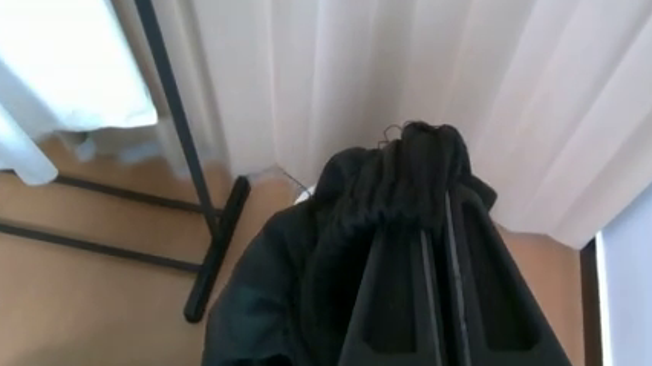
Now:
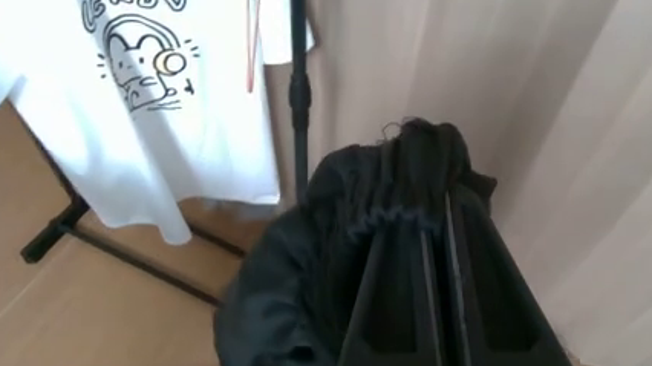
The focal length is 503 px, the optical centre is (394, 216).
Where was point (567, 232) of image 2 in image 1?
[467, 83]
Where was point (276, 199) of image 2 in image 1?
[153, 119]
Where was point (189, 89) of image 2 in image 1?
out of view
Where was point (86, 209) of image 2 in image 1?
out of view
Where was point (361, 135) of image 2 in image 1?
[227, 16]
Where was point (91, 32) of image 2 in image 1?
out of view
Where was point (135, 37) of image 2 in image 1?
out of view
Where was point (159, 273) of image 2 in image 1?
[41, 235]
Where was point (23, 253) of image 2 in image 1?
out of view
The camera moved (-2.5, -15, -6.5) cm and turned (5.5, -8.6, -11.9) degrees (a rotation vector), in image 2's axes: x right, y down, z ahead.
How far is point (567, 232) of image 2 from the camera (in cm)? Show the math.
Match in image 1: (467, 83)
Lens distortion: small
Corrected for the turn = (467, 83) rotated by (-5.5, 8.6, 11.9) degrees = (565, 155)
Parallax in y = 155 - 232 = -77 px
Pixels from centre = 155 - 216 = -61 px
Depth = (focal length * move down - pixels from centre * move ahead) / parallax = (503 * (-15) - (-61) * (-6.5)) / (-77) = (-7545 - 396.5) / (-77) = -7941.5 / (-77) = 103.1 cm
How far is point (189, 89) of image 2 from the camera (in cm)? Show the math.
Match in image 1: out of view, so can't triangulate
Depth by eye: about 89.1 cm
